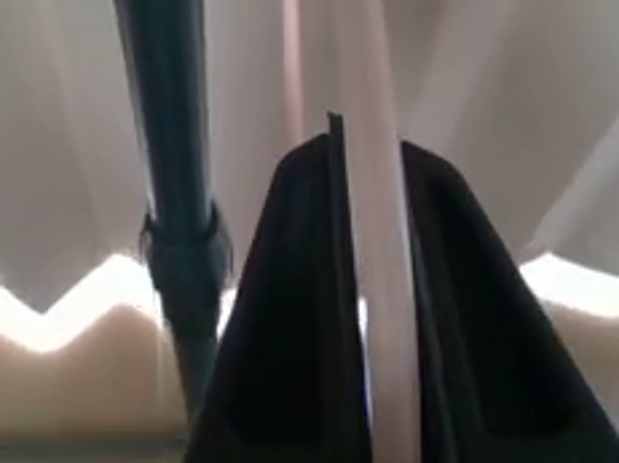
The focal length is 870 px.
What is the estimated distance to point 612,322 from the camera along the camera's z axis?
1148mm

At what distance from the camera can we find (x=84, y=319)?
102.2 centimetres

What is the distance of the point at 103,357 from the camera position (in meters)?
1.014

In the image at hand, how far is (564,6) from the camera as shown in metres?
0.655

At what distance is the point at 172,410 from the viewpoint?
39.68 inches

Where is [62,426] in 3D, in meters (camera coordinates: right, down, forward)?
(-0.279, 0.222, 0.985)

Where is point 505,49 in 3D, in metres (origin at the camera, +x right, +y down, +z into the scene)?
(0.158, -0.147, 0.696)

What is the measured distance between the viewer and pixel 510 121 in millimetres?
811

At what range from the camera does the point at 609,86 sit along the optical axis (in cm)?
77.9

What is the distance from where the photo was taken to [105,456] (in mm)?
978

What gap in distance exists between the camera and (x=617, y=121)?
32.34 inches
